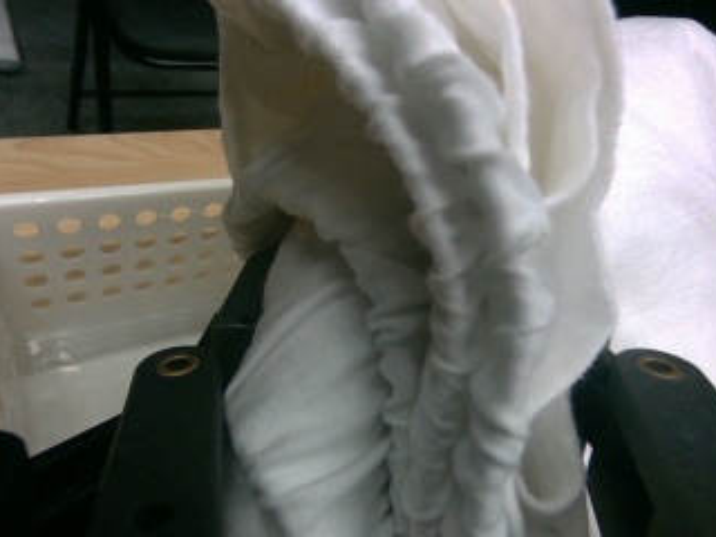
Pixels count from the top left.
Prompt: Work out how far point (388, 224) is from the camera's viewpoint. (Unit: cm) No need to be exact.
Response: 7 centimeters

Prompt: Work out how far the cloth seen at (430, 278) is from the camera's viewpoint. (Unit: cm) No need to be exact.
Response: 6 centimeters

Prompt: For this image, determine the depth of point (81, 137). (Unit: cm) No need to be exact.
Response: 32 centimeters

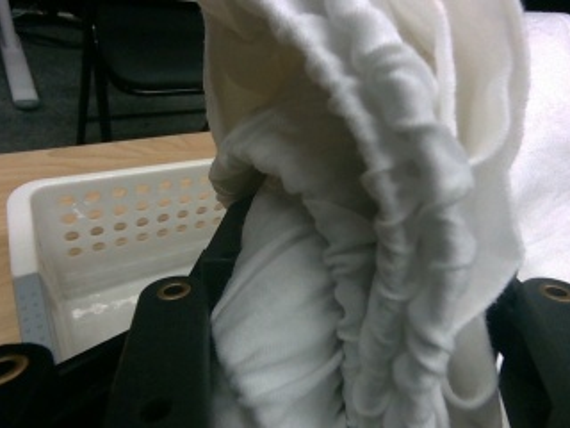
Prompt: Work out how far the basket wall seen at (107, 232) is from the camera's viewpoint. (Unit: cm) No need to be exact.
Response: 28 centimeters

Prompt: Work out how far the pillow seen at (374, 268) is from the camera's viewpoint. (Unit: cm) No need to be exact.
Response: 7 centimeters

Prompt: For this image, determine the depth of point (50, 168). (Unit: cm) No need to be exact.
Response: 35 centimeters

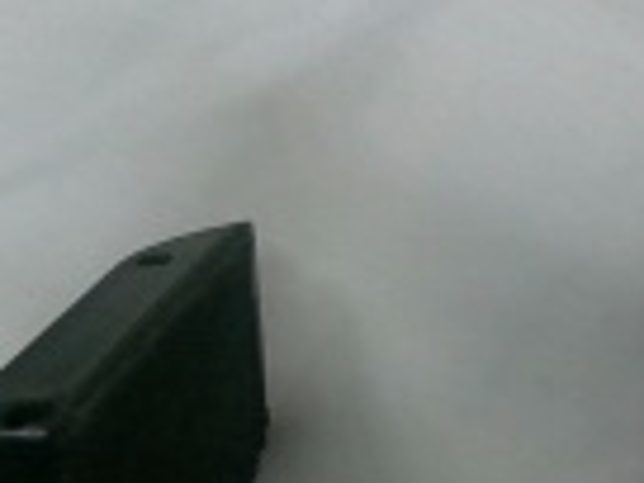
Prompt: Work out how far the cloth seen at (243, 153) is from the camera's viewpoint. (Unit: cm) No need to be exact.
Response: 14 centimeters

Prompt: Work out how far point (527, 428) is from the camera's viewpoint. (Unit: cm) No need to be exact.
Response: 10 centimeters

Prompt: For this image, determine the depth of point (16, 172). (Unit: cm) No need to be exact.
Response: 15 centimeters

